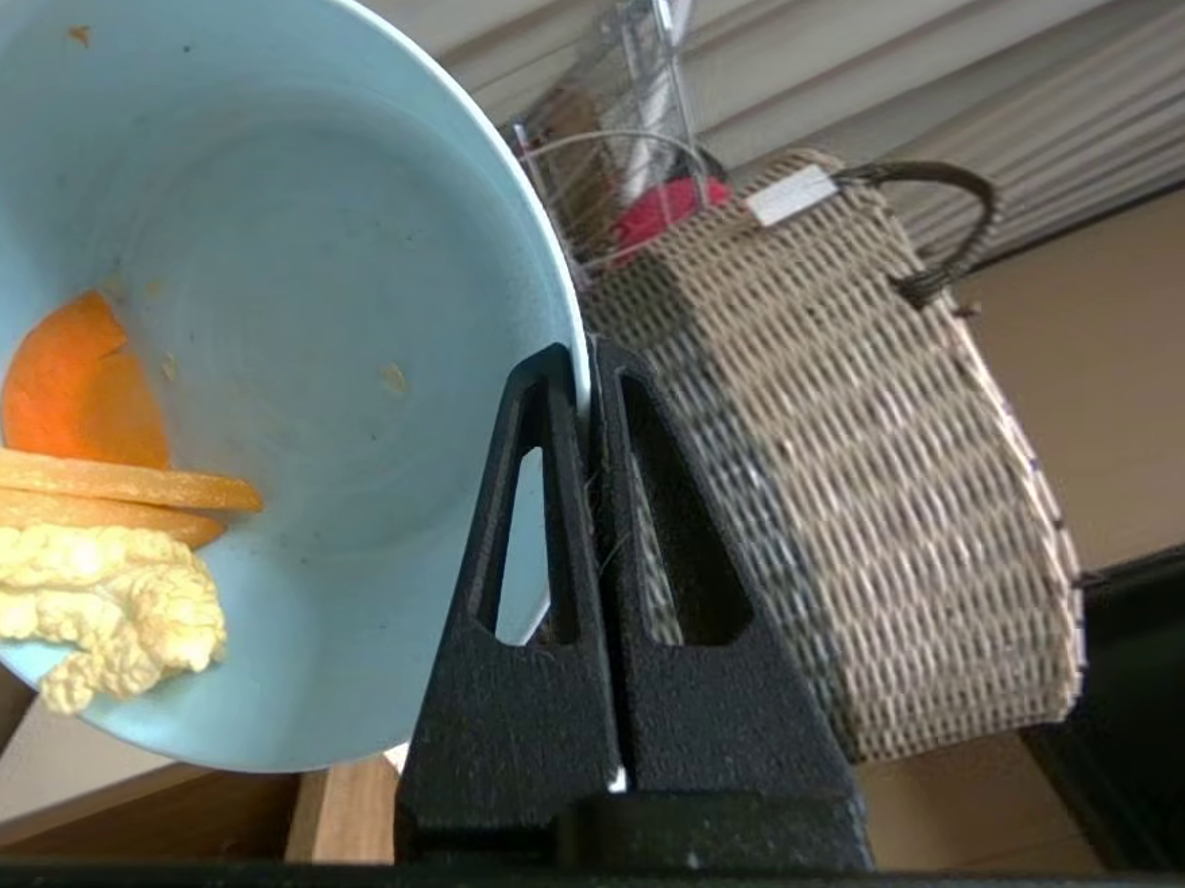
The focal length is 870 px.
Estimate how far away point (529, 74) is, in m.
1.49
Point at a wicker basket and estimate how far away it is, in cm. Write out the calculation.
Pixel: (863, 451)
Endpoints: (772, 227), (1064, 713)
Span in pixels = sqrt((1064 - 772)^2 + (713 - 227)^2) = 567 px
True span ≈ 35.1 cm
Depth = focal length * true span / span in pixels = 870 * 35.1 / 567 = 53.9 cm
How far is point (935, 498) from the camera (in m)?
0.51
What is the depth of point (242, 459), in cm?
19.1
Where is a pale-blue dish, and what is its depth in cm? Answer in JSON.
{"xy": [173, 136], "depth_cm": 16.0}
